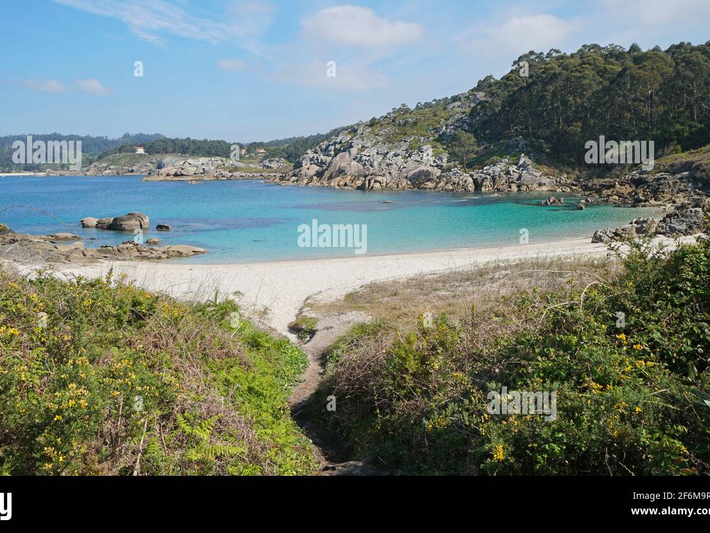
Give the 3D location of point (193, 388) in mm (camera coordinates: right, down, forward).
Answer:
(-2205, 1658, 6491)

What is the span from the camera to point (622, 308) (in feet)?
21.6

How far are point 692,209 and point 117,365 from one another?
35029 mm

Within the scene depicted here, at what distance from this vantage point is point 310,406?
8.82 meters

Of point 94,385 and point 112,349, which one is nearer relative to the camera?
point 94,385

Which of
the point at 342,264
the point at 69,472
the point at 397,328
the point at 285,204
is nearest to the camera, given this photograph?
the point at 69,472

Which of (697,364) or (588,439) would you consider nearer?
(588,439)

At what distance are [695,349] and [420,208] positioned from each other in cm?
4963

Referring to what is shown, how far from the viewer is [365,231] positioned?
1533 inches

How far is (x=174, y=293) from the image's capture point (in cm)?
1558

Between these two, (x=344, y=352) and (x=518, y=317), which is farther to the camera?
(x=344, y=352)

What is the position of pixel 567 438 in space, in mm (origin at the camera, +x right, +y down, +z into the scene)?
(1975, 1604, 4596)

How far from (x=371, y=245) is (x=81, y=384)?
1130 inches

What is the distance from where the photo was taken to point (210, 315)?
9459 mm

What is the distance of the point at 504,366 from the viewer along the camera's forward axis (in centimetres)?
634

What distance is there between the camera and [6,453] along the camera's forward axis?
4.24 m

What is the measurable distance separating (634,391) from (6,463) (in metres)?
5.91

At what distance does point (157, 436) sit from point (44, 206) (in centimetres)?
6780

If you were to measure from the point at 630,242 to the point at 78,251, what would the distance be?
91.1ft

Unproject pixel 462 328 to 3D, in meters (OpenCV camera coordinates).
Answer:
(1.73, 0.99, 7.86)

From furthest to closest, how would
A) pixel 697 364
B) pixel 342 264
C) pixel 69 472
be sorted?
pixel 342 264 > pixel 697 364 > pixel 69 472

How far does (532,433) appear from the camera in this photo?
474cm

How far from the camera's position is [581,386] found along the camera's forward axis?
17.6 feet
